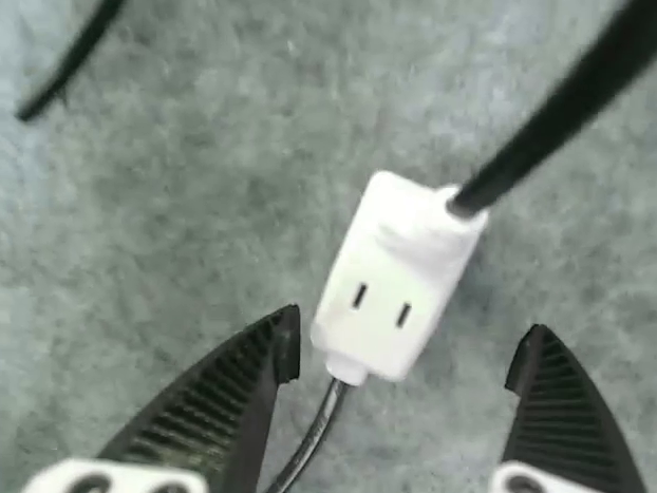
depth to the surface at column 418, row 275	12.4 cm
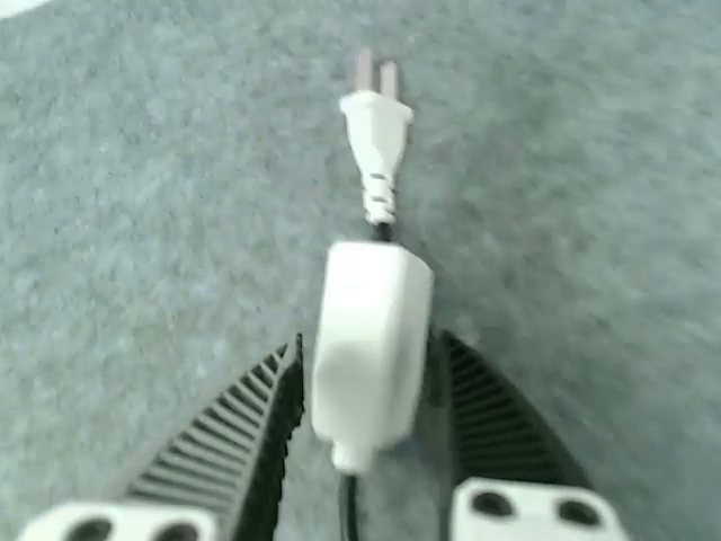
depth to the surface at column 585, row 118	16.3 cm
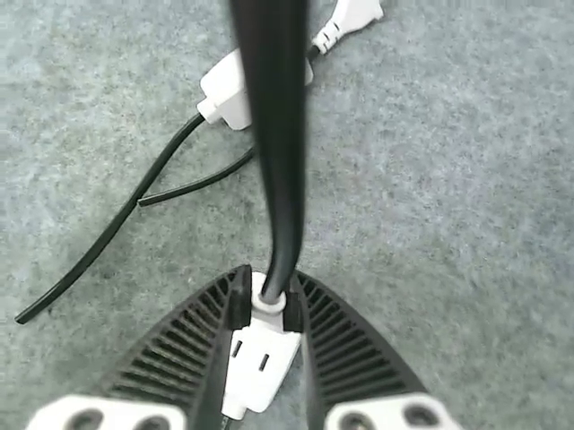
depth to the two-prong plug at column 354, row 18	21.0 cm
